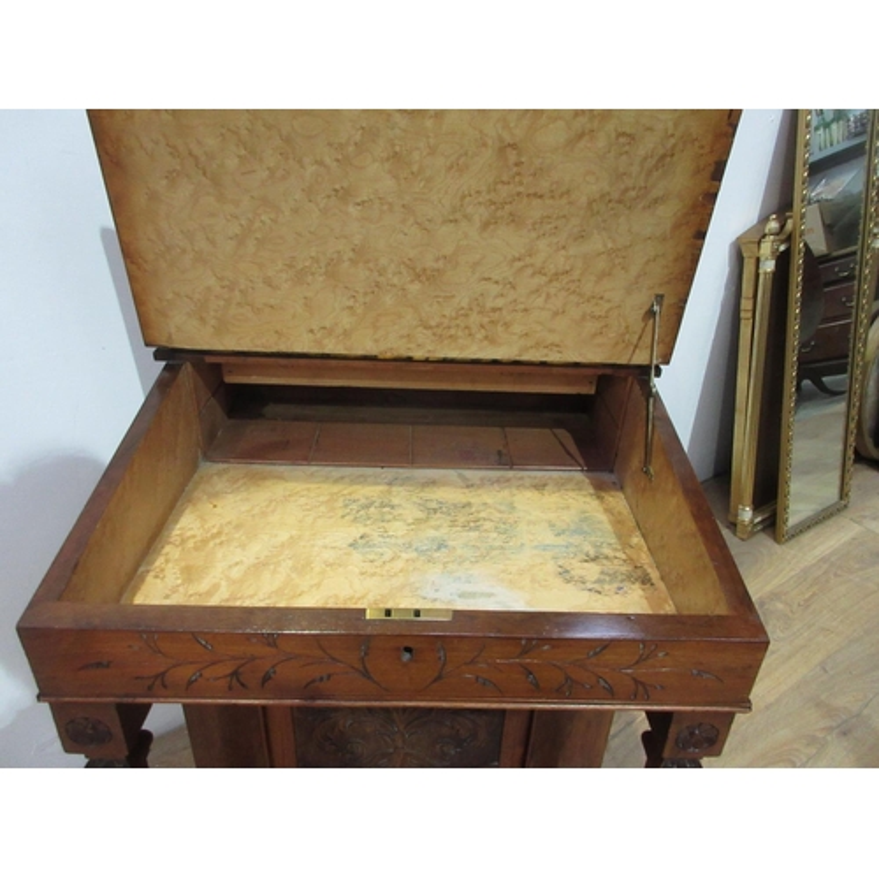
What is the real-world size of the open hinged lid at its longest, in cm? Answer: Approx. 50.0 centimeters.
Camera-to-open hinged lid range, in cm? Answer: Approx. 90.6 centimeters.
